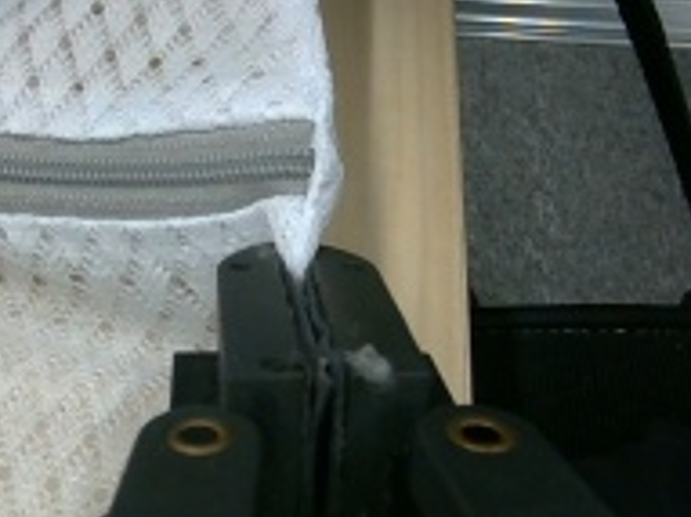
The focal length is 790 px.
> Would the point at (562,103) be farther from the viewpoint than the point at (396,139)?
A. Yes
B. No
A
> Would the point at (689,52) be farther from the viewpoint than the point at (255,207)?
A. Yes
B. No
A
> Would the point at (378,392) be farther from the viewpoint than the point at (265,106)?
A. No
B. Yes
A
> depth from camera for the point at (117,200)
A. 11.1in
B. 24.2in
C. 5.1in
C
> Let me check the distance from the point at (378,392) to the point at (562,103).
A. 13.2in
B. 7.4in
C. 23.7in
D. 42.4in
D
